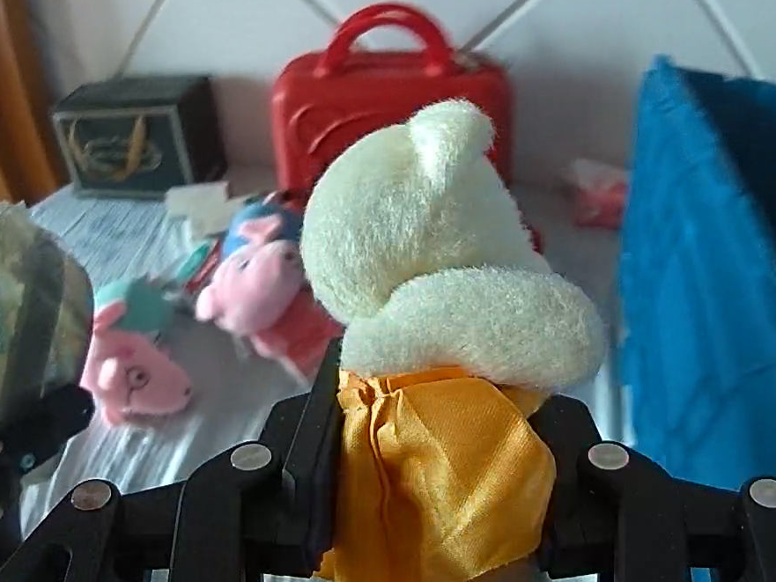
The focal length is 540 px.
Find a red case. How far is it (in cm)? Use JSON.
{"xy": [340, 92], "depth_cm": 61.1}
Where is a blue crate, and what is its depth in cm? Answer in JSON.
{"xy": [760, 187], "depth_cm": 50.2}
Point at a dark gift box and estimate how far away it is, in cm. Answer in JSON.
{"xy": [144, 136], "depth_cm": 74.9}
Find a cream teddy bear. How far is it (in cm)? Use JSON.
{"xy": [418, 255], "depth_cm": 9.4}
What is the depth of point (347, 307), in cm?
9.7
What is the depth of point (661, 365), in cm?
32.3
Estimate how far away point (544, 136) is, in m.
0.810
